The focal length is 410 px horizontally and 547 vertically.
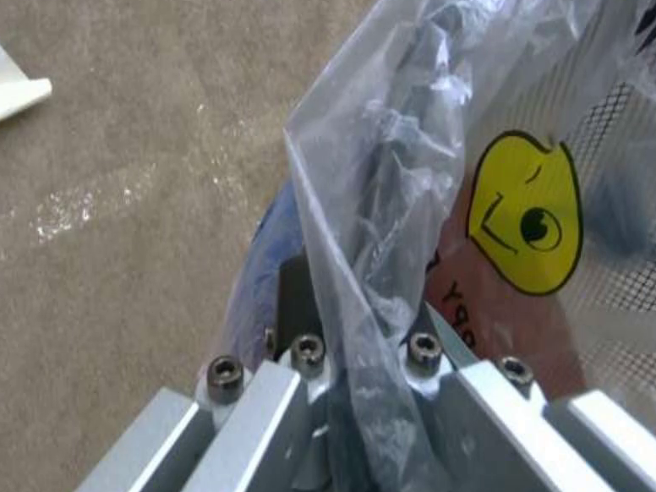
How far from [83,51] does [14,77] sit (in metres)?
0.093

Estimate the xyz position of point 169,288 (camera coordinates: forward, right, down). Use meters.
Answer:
(0.455, -0.180, 0.036)

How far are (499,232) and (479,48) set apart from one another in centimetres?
9.6

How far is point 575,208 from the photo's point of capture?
18.6 cm

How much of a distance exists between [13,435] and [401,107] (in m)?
0.419

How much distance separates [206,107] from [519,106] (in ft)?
1.550

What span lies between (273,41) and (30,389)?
0.490 m

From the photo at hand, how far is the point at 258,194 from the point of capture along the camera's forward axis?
0.544 m

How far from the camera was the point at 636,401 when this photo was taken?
0.195m

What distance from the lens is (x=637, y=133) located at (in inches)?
6.32

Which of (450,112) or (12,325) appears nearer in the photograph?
(450,112)

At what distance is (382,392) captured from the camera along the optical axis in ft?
0.312

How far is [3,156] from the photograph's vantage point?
0.432 m

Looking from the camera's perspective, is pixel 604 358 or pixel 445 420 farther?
pixel 604 358

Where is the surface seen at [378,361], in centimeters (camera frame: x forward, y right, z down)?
(9.6, 1.1, 2.0)

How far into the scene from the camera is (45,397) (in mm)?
373

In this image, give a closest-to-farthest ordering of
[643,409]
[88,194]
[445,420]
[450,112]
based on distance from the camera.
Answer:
[445,420]
[450,112]
[643,409]
[88,194]

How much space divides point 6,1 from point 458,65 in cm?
61.9

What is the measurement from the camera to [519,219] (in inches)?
7.65

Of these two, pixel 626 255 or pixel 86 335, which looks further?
pixel 86 335

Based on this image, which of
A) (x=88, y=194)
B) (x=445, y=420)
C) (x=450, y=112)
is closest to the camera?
(x=445, y=420)

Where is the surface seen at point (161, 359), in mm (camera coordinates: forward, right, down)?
(427, -177, 90)

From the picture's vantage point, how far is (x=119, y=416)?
1.286 feet
